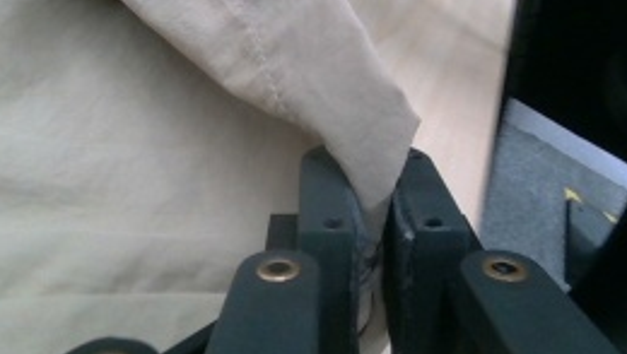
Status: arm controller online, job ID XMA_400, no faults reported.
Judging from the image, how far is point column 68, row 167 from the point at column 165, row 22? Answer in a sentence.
I get 54 mm.
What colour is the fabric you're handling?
Beige, or light cream.
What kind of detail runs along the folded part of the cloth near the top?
A line of stitching runs along the folded part of the cloth.
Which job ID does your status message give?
XMA_400
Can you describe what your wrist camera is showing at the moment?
My dark gripper fingers are closed around a fold of fabric, which is spread over a pale, wood-like surface. Past the edge of that surface on the right there is a dark area and a grey patch with a few small yellow marks.
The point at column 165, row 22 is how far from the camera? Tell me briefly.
Estimated at 144 mm.
